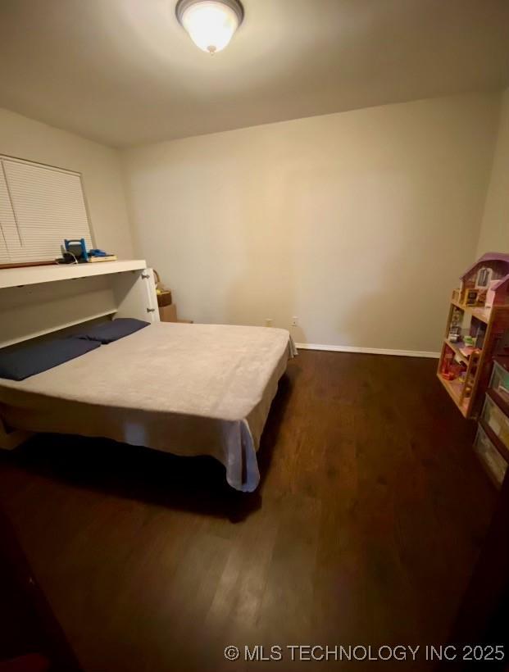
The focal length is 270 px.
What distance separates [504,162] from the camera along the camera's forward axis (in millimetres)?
2326

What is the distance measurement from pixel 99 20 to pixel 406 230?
2.88 meters

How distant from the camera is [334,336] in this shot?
340 cm

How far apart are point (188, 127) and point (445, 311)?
3.45 metres

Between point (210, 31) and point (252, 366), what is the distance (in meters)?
1.92

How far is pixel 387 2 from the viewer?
4.64 ft

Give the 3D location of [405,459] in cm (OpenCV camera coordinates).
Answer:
(96, 79, 172)

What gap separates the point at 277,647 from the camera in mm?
962

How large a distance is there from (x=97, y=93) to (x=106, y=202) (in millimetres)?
1359

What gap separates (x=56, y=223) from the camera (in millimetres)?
2779

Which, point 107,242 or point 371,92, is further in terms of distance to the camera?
point 107,242

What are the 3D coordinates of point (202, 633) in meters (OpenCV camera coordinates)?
(-0.19, 1.10, 1.00)

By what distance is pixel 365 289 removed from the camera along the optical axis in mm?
3143

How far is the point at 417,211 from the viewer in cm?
278

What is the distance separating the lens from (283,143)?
9.70 ft

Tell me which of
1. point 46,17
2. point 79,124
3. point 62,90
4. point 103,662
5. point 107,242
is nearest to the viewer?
point 103,662

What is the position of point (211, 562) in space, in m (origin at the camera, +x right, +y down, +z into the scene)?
(-0.19, 1.01, 1.21)

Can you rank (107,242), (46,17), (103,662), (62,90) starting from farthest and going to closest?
(107,242)
(62,90)
(46,17)
(103,662)

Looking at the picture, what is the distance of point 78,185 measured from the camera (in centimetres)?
300

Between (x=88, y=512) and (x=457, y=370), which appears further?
(x=457, y=370)

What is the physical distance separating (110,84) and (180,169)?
1.29 meters

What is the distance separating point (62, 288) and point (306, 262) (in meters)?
2.61

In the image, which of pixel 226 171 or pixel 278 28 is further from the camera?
pixel 226 171
